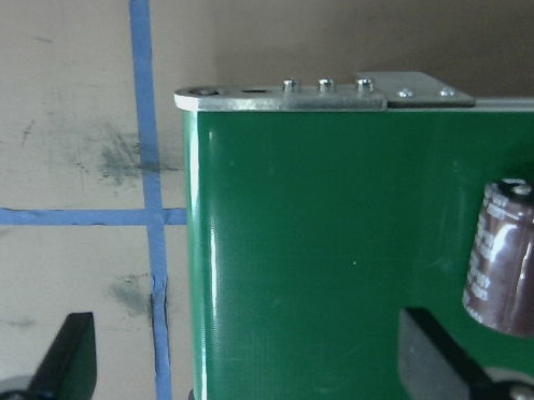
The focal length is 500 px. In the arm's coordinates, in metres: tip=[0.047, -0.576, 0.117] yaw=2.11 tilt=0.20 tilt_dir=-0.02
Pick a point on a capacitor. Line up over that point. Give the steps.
Capacitor: pixel (504, 297)
Where the gripper would land: (246, 244)
Offset right in the picture ≈ 0.098 m
Offset up in the picture ≈ -0.009 m
Picture right, in the arm's axes = (cos(yaw), sin(yaw)) = (cos(2.11), sin(2.11)) = (-0.513, 0.858)
Picture up, in the arm's axes = (-sin(yaw), cos(yaw)) = (-0.858, -0.513)
Move = offset right × picture right + offset up × picture up = 0.098 × (-0.513, 0.858) + (-0.009) × (-0.858, -0.513) = (-0.043, 0.089) m
New position = tip + move = (0.047, -0.576) + (-0.043, 0.089) = (0.004, -0.487) m
Distance to move = √((-0.043)² + 0.089²) = 0.099 m
Already lined up (within 0.02 m)? 0.099 ≥ 0.02, so no
